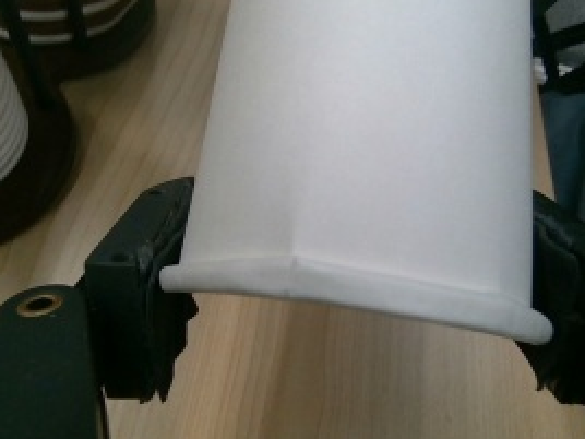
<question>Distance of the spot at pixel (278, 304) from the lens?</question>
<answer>7.8 inches.</answer>
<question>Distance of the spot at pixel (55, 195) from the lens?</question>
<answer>7.8 inches.</answer>
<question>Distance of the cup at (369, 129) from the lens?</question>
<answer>2.7 inches.</answer>
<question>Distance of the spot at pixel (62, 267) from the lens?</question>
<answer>7.4 inches.</answer>
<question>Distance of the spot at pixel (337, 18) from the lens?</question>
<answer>2.8 inches.</answer>
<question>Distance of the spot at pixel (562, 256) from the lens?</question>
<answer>3.1 inches.</answer>
